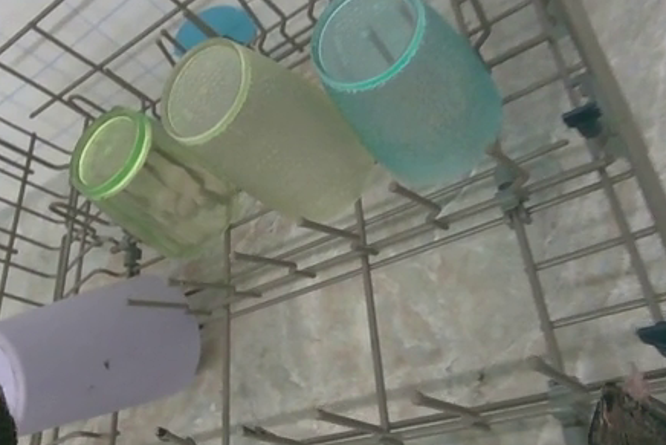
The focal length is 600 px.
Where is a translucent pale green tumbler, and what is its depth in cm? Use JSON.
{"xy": [268, 130], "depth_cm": 29.6}
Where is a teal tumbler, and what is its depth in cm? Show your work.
Location: (407, 80)
Edges: (351, 126), (463, 36)
Span in pixels = √((463 - 351)² + (126 - 36)²) = 144 px
Actual span ≈ 6.5 cm
Depth = focal length · actual span / span in pixels = 600 · 6.5 / 144 = 27.1 cm
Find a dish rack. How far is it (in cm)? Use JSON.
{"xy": [565, 194], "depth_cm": 31.8}
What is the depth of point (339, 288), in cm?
39.1
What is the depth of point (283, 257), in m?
0.418
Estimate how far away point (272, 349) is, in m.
0.405
